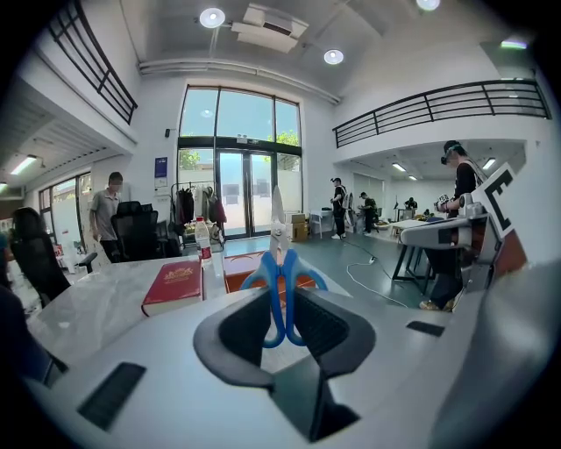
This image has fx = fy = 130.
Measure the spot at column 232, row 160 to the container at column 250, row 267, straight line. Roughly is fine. approx 11ft
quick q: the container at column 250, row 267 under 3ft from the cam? Yes.
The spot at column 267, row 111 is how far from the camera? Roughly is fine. I'd say 11ft.
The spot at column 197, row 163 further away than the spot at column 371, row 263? Yes.
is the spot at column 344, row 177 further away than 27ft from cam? No.
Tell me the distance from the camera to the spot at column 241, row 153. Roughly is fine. The camera is 10ft from the spot at column 241, row 153.
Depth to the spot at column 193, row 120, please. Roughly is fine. Its depth is about 8ft.
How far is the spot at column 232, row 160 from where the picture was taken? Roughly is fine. It's about 10ft away.
